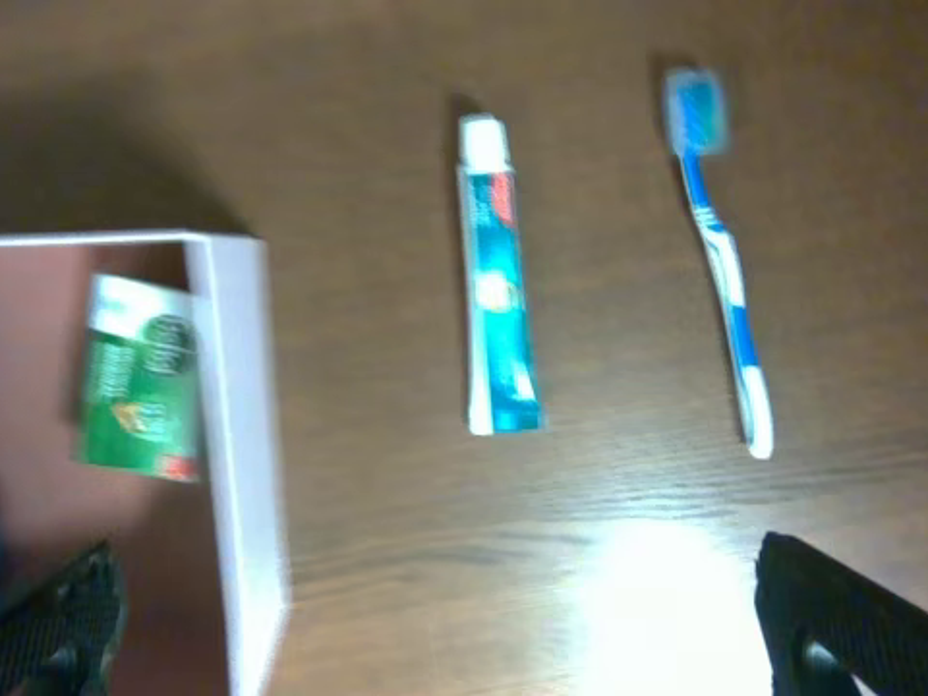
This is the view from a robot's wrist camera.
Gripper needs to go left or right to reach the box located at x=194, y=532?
That's left.
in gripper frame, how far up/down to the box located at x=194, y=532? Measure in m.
Move the gripper 0.148 meters down.
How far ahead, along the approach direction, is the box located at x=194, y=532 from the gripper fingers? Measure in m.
0.177 meters.
